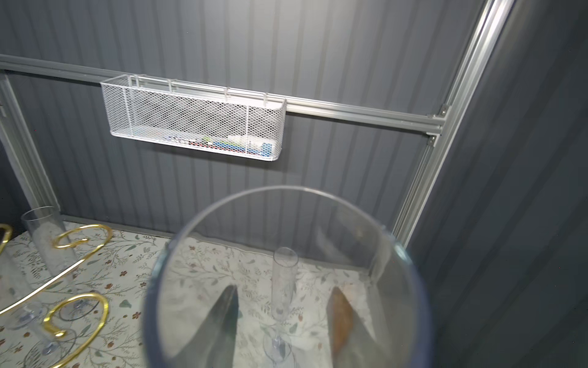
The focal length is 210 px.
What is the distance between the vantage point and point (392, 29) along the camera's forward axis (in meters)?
0.438

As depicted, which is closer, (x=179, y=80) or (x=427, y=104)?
(x=427, y=104)

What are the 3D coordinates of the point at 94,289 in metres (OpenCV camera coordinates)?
(-0.480, 0.263, 0.524)

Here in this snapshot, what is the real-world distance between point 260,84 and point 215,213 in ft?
1.563

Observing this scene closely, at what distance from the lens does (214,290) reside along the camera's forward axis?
0.301 ft

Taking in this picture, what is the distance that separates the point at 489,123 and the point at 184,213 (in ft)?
2.706

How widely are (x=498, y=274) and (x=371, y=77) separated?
42.1 centimetres

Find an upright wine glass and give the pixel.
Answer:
(286, 207)

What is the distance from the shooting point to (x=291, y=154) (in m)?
0.578

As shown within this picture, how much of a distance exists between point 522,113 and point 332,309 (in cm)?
46.9

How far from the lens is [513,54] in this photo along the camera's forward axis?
1.197 ft

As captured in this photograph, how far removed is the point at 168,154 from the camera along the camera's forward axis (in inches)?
24.55

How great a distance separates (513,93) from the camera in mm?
353

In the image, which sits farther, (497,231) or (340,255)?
(497,231)

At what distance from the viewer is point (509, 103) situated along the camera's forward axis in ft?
1.177

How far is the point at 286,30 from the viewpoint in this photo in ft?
1.511

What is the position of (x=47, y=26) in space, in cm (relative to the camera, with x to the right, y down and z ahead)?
(-59.3, -36.1, 51.7)

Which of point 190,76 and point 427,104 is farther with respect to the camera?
point 190,76
